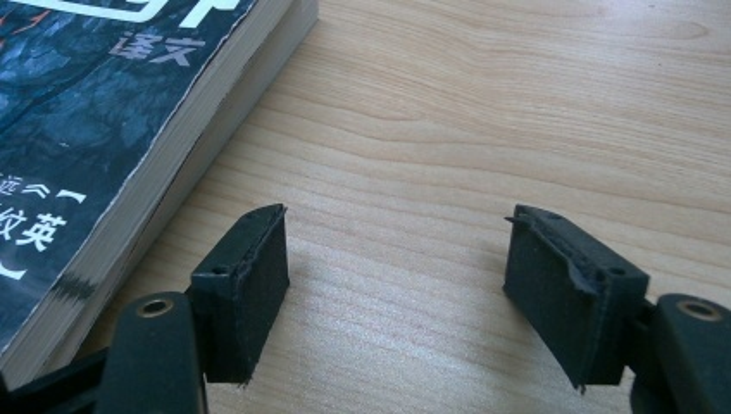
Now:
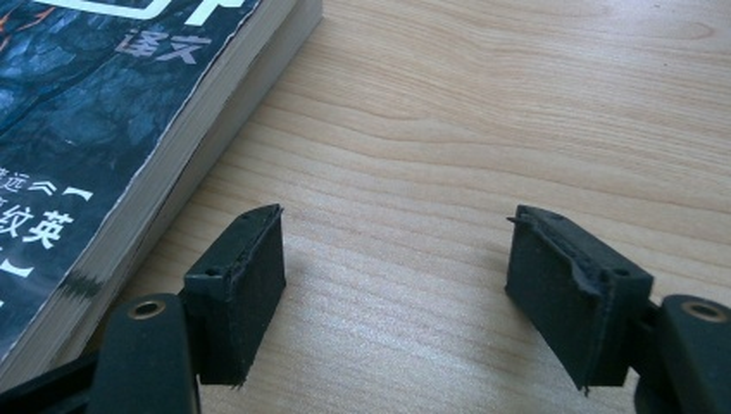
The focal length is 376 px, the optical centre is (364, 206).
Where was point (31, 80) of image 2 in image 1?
[26, 83]
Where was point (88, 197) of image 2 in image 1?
[82, 199]
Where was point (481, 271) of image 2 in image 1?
[476, 271]
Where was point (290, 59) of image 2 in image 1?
[286, 61]
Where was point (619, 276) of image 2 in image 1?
[615, 275]
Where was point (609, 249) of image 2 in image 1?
[601, 248]
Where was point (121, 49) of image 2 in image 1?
[115, 52]
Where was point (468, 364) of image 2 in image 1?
[462, 364]
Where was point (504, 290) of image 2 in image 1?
[501, 290]
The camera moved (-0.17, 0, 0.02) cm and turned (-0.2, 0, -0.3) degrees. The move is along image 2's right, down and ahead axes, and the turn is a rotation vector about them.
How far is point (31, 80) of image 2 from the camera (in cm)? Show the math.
Same point in image 1: (26, 83)
Lens distortion: small
With the camera's turn undone = (26, 83) rotated by (0.2, 0, 0.3) degrees = (26, 80)
Shift in x = 26 - 31 = -5 px, too small to triangulate
Depth by eye: about 10.0 cm
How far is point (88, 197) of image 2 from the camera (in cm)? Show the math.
Same point in image 1: (82, 199)
Lens distortion: small
With the camera's turn undone = (82, 199) rotated by (0.2, 0, 0.3) degrees = (82, 196)
Shift in x = 82 - 88 = -6 px, too small to triangulate
Depth by eye: about 7.8 cm
